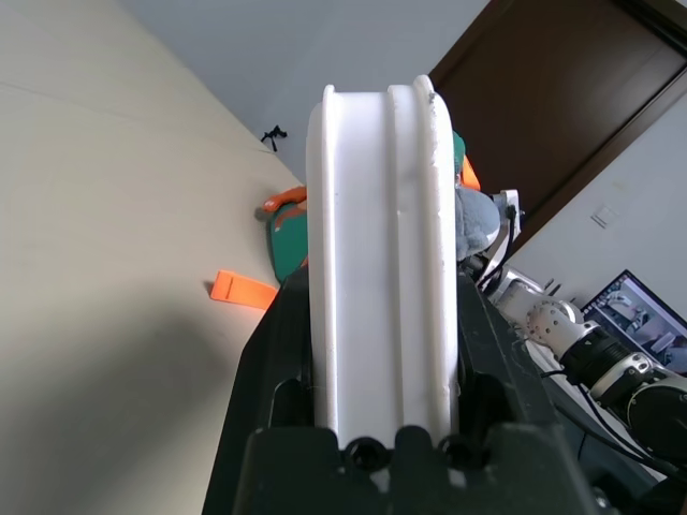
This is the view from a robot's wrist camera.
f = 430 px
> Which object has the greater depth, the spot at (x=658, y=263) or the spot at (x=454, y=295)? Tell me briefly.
It's the spot at (x=658, y=263).
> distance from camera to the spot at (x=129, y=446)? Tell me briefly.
About 21.2 centimetres from the camera.
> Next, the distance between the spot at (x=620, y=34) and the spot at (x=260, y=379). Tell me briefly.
Straight line: 251.8 centimetres.
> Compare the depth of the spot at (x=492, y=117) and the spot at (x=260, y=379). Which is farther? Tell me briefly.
The spot at (x=492, y=117) is farther.
